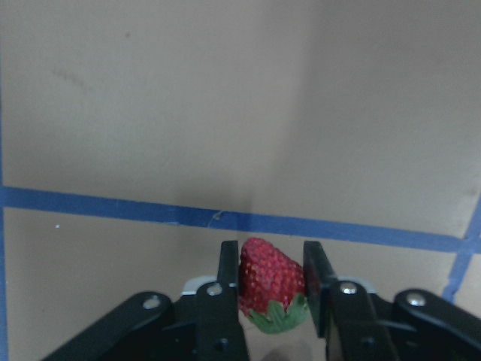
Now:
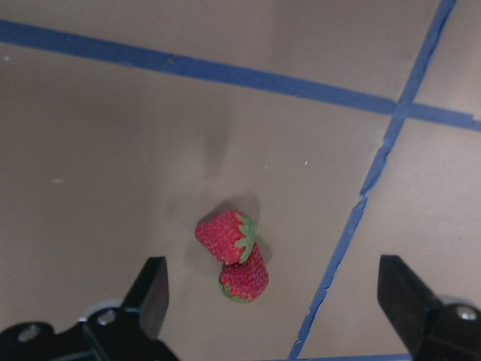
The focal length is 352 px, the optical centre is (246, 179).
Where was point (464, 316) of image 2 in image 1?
on the gripper
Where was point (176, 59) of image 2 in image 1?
[222, 214]
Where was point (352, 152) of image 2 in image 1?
hidden
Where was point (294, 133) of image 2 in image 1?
[349, 277]
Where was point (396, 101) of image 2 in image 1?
[461, 237]
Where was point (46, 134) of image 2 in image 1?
[90, 293]
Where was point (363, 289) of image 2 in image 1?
out of view
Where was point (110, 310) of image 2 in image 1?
on the gripper
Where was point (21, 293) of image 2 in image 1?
out of view
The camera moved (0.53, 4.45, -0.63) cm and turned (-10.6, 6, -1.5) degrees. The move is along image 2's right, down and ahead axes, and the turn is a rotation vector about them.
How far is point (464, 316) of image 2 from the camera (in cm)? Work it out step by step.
In image 1: it moves with the camera, so can't triangulate
Depth ≈ 9.7 cm
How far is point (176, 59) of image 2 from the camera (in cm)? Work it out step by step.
In image 1: (222, 214)
Lens distortion: small
Corrected for the turn = (222, 214) rotated by (10.6, -6, 1.5) degrees = (184, 148)
Disparity in y = 148 - 59 = 89 px
Pixels from centre = 148 - 179 = -31 px
Depth = (focal length · move down - pixels from centre · move ahead) / disparity = (352 · 4.45 - (-31) · (-0.63)) / 89 = (1566.4 - 19.53) / 89 = 1546.87 / 89 = 17.4 cm
